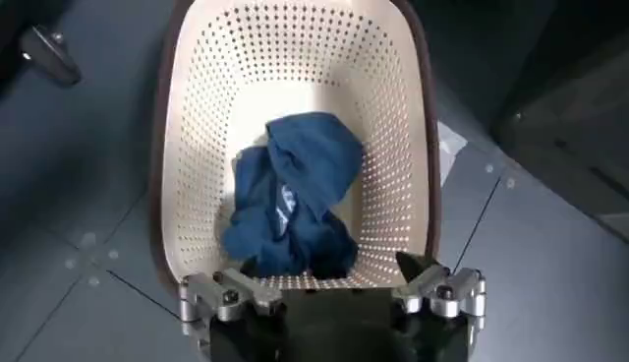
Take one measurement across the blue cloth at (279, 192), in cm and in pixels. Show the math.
Physical span ~ 17.6 cm
Edge pixels: (235, 190), (342, 197)
Apparent span = sqrt((342 - 235)**2 + (197 - 190)**2) = 107 px
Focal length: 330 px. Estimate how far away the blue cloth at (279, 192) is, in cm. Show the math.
Distance = focal length * physical span / apparent span = 330 * 17.6 / 107 = 54.3 cm
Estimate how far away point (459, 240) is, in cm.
57.7
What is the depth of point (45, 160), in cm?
54.1
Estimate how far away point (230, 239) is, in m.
0.481
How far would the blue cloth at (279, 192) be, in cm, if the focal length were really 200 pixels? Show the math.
Distance = focal length * physical span / apparent span = 200 * 17.6 / 107 = 32.9 cm
